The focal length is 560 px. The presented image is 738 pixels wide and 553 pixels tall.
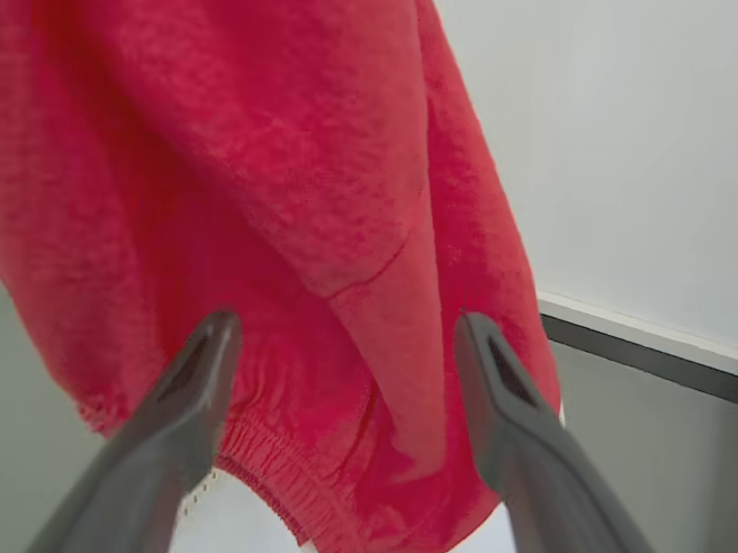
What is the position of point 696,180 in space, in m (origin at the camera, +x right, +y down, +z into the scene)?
(0.304, -0.089, 0.512)

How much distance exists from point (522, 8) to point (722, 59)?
0.172 m

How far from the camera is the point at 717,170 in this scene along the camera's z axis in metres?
0.498

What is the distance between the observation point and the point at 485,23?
52.4cm

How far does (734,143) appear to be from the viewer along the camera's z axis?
477 mm

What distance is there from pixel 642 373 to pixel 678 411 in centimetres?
6.2

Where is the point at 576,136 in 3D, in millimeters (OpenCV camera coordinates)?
(203, -138, 545)

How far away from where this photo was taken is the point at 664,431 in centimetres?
60.1

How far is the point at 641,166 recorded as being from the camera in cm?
53.0

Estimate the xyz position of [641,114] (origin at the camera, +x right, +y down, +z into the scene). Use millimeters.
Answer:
(247, -148, 503)

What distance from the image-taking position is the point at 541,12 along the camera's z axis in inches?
19.49

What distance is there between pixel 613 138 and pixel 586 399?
30.1 centimetres

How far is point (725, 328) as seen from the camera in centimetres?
58.4

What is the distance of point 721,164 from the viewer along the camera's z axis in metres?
0.493

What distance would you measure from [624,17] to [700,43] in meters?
0.063

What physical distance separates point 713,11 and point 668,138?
0.110 metres

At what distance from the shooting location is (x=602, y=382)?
0.657 metres
